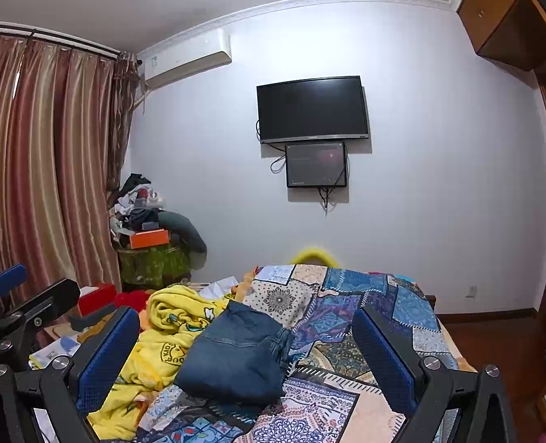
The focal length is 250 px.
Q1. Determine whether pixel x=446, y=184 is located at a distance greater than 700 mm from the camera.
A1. yes

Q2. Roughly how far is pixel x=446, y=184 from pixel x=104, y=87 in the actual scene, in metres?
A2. 2.761 m

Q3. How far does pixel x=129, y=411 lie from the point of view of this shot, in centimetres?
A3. 38.8 cm

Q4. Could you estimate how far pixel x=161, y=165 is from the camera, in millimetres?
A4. 1986 mm

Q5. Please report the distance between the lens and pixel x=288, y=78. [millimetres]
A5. 1601 mm

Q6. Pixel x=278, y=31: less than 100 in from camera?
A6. yes

